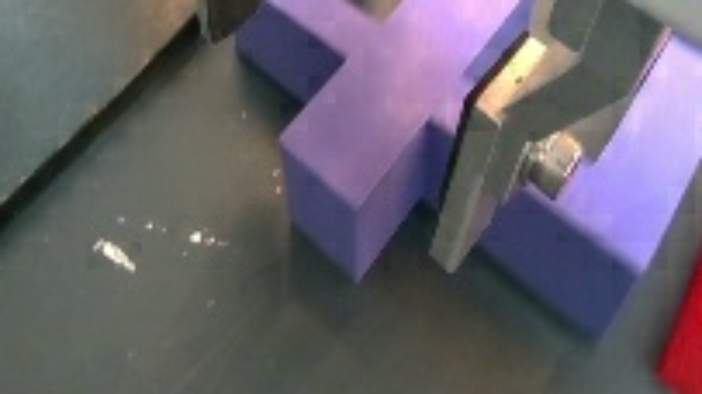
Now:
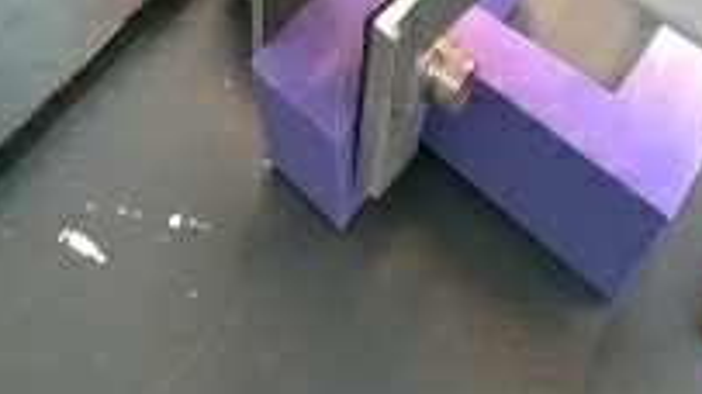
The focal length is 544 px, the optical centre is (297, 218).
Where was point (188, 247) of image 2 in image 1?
[207, 262]
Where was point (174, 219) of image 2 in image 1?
[195, 236]
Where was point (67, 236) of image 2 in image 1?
[101, 246]
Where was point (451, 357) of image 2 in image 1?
[430, 371]
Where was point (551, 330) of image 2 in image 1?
[517, 352]
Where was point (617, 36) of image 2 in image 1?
hidden
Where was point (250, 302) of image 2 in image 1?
[259, 313]
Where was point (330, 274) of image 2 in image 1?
[329, 293]
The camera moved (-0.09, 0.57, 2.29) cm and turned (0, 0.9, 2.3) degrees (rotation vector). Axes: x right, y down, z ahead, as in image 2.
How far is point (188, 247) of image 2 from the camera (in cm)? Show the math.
Same point in image 1: (207, 262)
Lens distortion: small, but non-square pixels can throw off triangulation
Depth ≈ 15.5 cm
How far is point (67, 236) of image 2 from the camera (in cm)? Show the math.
Same point in image 1: (101, 246)
Lens distortion: small
Without the rotation = (101, 246) rotated by (0, -0.9, -2.3) degrees = (93, 254)
Disparity in x = 93 − 67 = 26 px
Pixels from centre = 93 − 297 = -204 px
Depth = (focal length × move right − pixels from centre × move ahead) / disparity = (544 × (-0.09) − (-204) × 2.29) / 26 = (-48.96 − (-467.16)) / 26 = 418.2 / 26 = 16.1 cm
